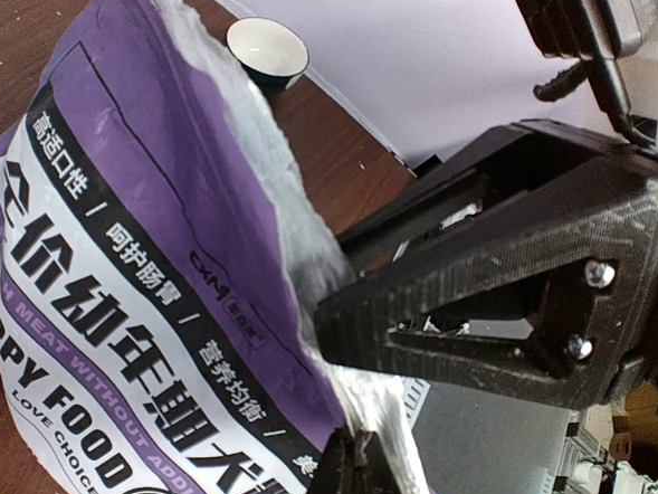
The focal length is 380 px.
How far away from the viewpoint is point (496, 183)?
100 millimetres

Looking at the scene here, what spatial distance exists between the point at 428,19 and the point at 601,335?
50.7 cm

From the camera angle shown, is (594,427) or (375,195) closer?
(375,195)

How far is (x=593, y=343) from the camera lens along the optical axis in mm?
71

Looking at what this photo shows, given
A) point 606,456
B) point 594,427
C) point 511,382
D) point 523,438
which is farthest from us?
point 594,427

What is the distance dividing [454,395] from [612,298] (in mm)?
444

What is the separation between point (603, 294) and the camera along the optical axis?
6.5cm

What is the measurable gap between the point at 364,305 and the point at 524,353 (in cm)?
4.7

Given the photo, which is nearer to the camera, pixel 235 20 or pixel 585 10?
pixel 585 10

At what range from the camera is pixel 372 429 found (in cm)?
8.5

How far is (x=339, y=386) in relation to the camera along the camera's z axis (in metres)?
0.09

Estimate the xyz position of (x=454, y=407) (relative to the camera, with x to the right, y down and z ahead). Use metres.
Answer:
(0.164, 0.212, 0.447)

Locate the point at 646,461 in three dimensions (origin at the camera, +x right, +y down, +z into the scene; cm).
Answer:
(234.3, 160.0, 177.8)

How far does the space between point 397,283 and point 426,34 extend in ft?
1.66

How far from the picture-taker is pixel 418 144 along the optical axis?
23.42 inches

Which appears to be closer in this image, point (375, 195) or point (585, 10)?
point (585, 10)

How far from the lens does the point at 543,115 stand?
45.9 centimetres

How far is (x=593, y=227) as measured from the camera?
2.32 inches

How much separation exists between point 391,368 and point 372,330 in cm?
1.2

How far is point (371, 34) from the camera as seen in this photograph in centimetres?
49.6

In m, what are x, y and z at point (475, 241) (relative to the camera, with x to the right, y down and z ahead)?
(0.029, -0.001, 0.070)

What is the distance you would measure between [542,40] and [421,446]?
0.44 metres

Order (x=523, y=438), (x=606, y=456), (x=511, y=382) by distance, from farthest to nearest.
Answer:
1. (x=606, y=456)
2. (x=523, y=438)
3. (x=511, y=382)
